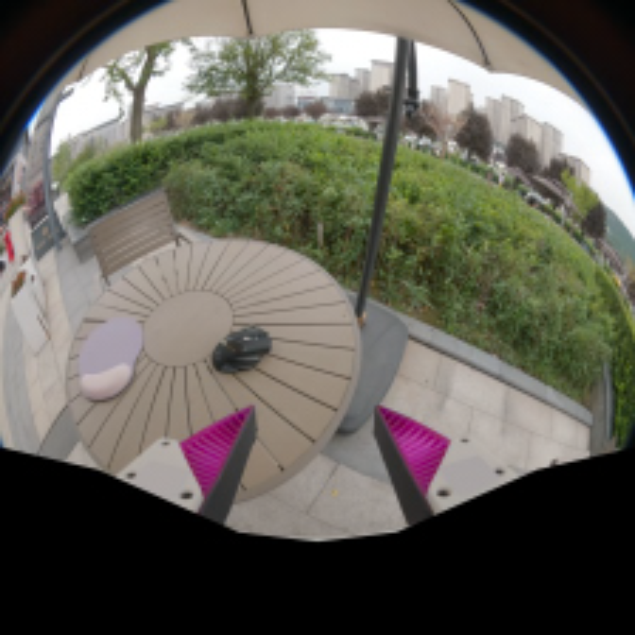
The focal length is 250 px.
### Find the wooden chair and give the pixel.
(131,228)

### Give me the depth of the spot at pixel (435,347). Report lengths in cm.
approximately 158.8 cm

